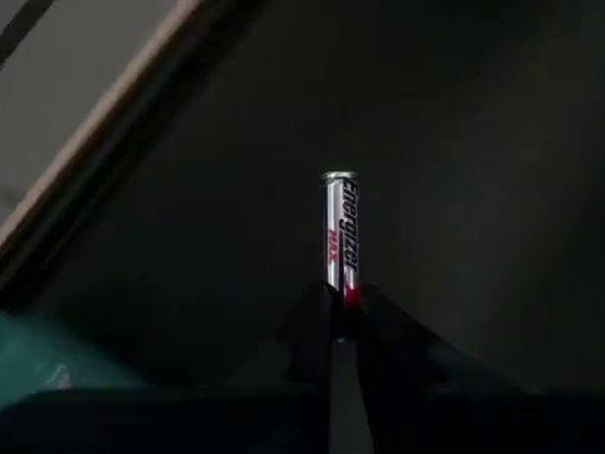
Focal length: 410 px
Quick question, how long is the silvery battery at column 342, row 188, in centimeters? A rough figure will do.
About 3 centimeters.

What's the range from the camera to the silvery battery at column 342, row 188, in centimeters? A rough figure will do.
About 10 centimeters.

